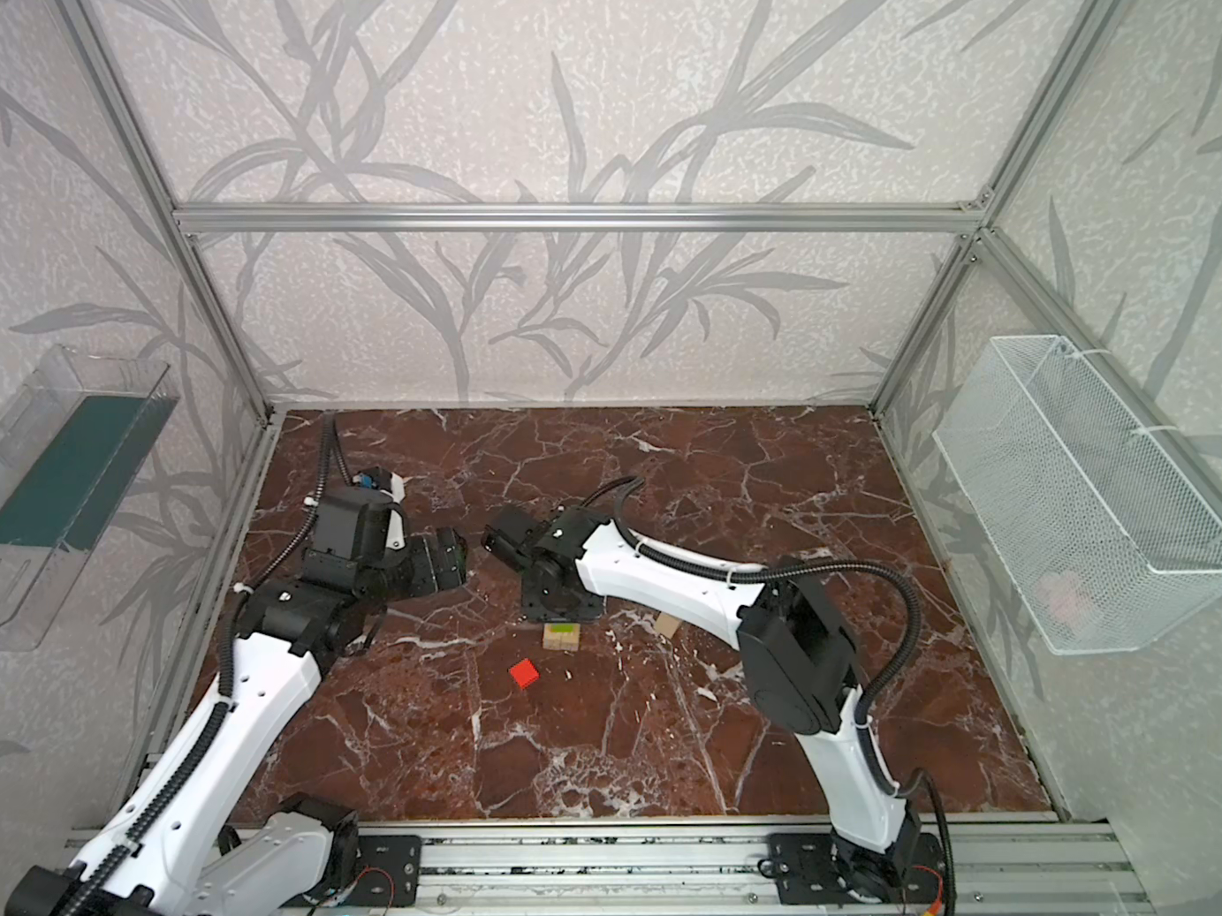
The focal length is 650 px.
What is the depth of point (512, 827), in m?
0.80
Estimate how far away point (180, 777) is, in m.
0.43
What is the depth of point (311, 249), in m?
1.03
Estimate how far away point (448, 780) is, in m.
0.82
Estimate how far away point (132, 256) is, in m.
0.91
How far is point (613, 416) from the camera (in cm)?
123.2
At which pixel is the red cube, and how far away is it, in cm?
(524, 671), 90.3 cm
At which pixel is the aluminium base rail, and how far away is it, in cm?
(609, 866), 76.6 cm
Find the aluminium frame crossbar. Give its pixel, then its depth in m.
(189, 218), 0.955 m
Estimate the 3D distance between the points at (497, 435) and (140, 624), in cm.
62.5
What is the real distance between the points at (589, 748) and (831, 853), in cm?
29.9
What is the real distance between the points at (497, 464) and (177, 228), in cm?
60.7
